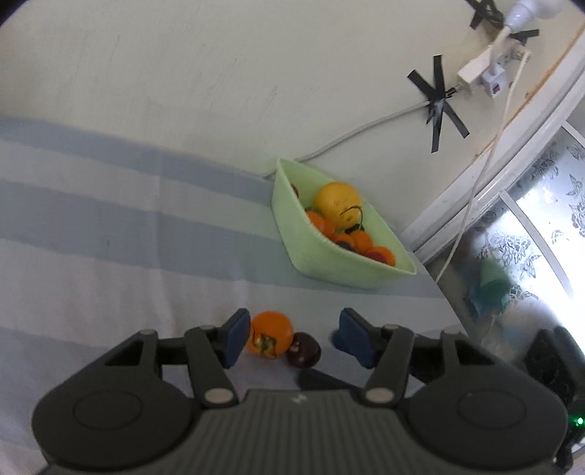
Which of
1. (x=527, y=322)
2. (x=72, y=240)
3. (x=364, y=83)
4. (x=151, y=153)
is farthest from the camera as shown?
(x=527, y=322)

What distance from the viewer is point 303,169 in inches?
13.82

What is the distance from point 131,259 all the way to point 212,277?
0.206 feet

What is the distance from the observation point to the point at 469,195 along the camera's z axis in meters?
0.553

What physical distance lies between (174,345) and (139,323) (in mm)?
72

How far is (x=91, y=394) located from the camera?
0.154 feet

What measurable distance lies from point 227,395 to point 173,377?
0.294 ft

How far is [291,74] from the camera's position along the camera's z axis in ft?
0.886

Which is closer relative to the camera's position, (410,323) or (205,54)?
(205,54)

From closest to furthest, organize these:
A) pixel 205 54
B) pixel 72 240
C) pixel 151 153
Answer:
pixel 72 240, pixel 205 54, pixel 151 153

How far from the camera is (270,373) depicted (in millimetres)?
169

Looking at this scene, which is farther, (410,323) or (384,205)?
(384,205)

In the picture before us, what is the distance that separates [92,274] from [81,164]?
126mm

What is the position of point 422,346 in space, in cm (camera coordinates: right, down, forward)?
(4.5, 3.5, 8.7)

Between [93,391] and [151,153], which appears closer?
[93,391]

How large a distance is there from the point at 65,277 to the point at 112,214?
0.070 metres

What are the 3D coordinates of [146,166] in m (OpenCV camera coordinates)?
(-0.159, -0.086, 0.241)

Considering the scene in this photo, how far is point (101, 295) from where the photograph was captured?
132 mm

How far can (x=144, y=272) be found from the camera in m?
0.163

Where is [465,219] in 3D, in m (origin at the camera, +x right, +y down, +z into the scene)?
(0.403, -0.072, 0.569)

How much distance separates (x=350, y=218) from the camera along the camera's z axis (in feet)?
1.123

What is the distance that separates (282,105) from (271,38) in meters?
0.090

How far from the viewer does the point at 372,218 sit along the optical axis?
1.289ft
